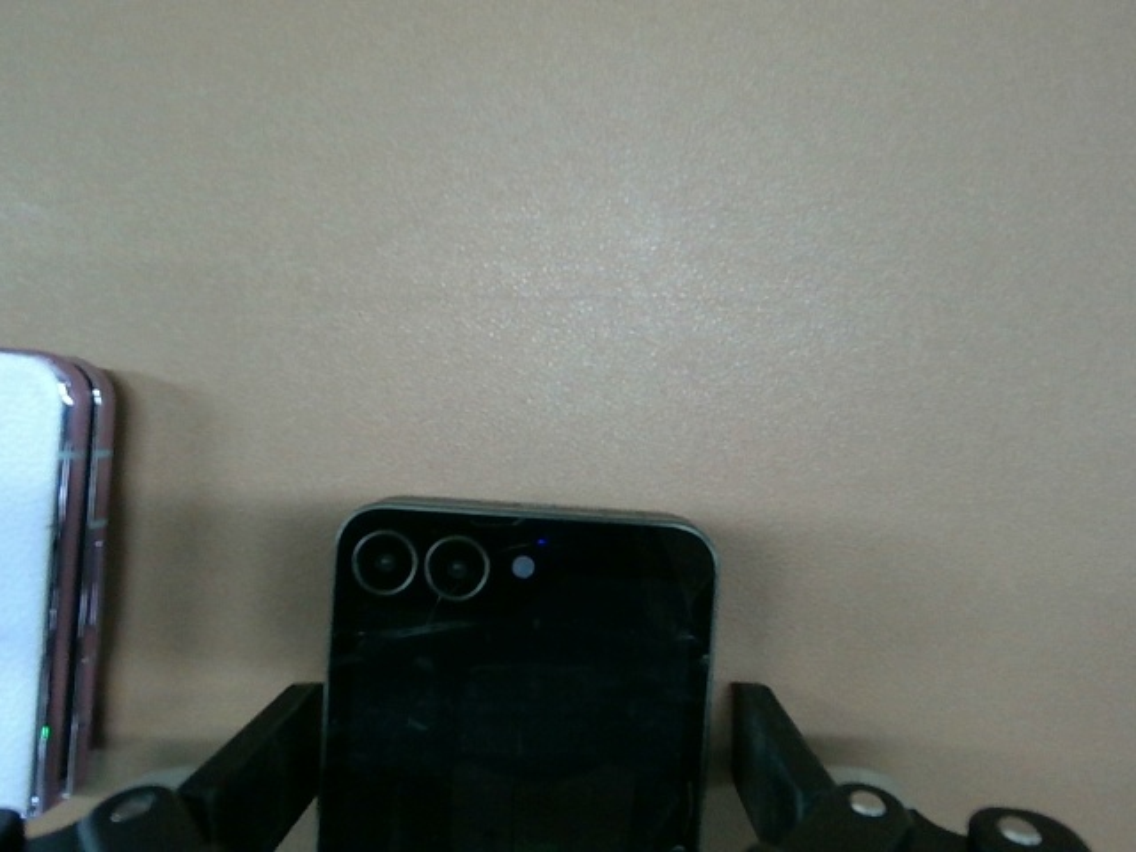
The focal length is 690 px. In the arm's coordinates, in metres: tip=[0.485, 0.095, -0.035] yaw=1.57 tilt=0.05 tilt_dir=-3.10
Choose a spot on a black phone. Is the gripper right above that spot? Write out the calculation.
Black phone: pixel (519, 693)
Where the gripper would land: (530, 693)
Gap right in the picture ≈ 0.001 m
Gap up in the picture ≈ 0.018 m
Picture right, in the arm's axes = (cos(yaw), sin(yaw)) = (cos(1.57), sin(1.57)) = (0.001, 1.000)
Picture up, in the arm's axes = (-sin(yaw), cos(yaw)) = (-1.000, 0.001)
Move = gap right × picture right + gap up × picture up = 0.001 × (0.001, 1.000) + 0.018 × (-1.000, 0.001) = (-0.018, 0.001) m
New position = tip + move = (0.485, 0.095) + (-0.018, 0.001) = (0.467, 0.096) m
Length of the move = √((-0.018)² + 0.001²) = 0.018 m
Lined up (within 0.02 m)? 0.018 < 0.02, so yes
